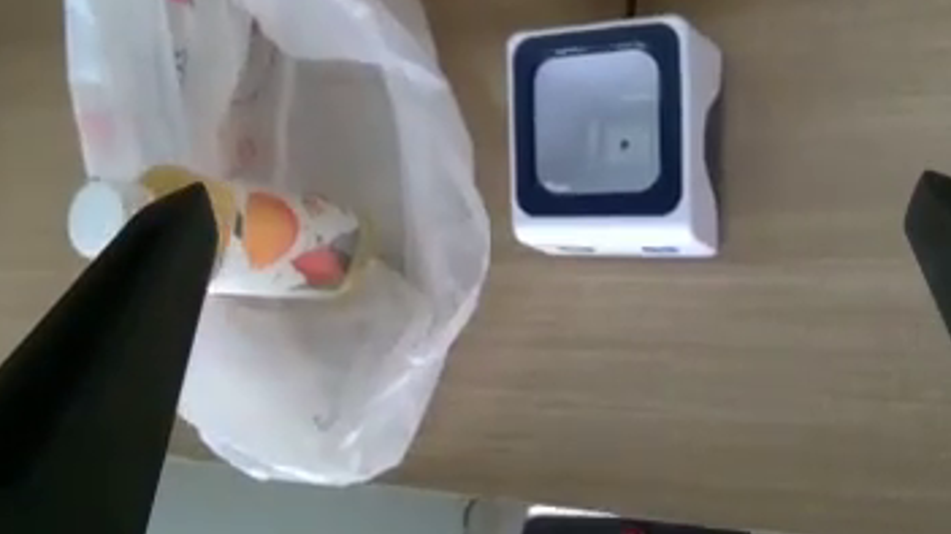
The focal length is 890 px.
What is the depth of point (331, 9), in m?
0.499
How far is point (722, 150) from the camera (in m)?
0.447
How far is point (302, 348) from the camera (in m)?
0.533
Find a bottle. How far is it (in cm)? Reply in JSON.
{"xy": [275, 237], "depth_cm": 49.1}
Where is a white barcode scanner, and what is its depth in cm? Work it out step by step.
Position in the image: (613, 136)
Edge pixels: (613, 23), (613, 253)
Size in pixels = 253 - 23 = 230 px
True size ≈ 10.9 cm
Distance = focal length × true size / size in pixels = 890 × 10.9 / 230 = 42.2 cm
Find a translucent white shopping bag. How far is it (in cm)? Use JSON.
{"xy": [334, 69], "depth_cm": 55.1}
